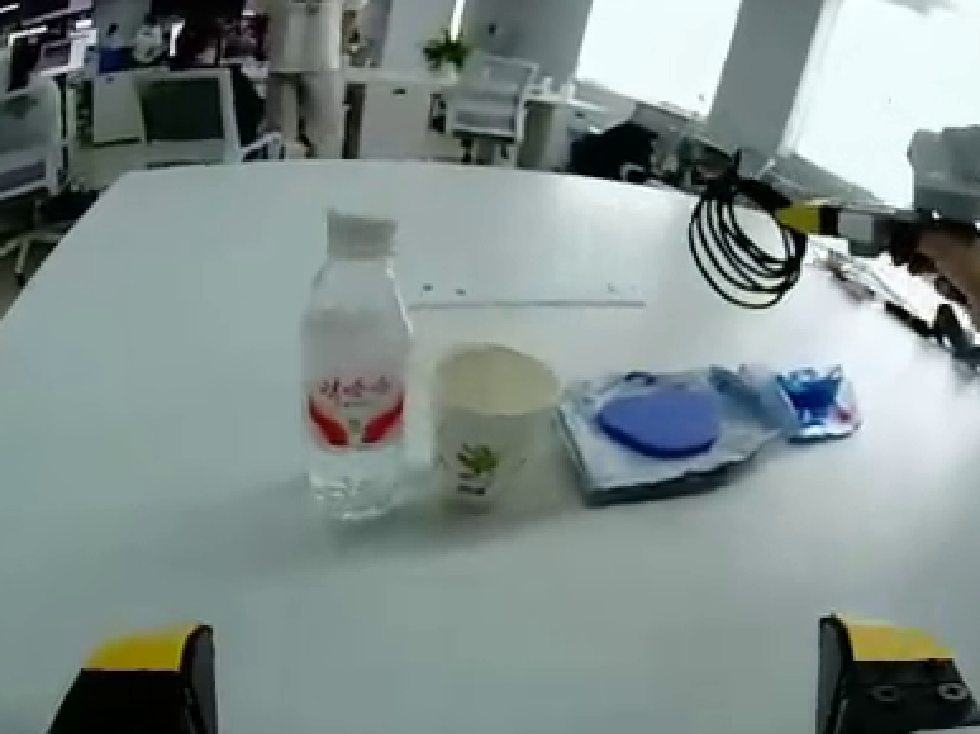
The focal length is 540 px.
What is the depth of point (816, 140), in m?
2.20
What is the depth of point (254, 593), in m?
0.24
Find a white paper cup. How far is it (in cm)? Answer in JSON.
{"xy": [495, 396], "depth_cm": 30.5}
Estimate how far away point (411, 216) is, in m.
0.71
